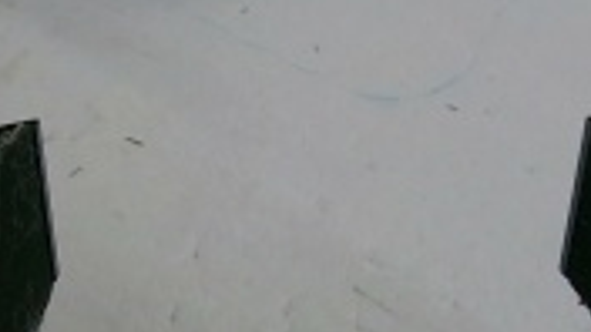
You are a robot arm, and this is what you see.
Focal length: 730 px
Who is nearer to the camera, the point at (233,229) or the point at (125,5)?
the point at (233,229)
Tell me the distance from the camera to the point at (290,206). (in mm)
204mm
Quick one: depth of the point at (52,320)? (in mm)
174mm
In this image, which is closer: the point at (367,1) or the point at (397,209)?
the point at (397,209)
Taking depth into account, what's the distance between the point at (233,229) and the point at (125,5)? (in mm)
98mm
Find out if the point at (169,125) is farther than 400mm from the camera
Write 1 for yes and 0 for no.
0
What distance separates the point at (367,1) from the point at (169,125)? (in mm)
94mm
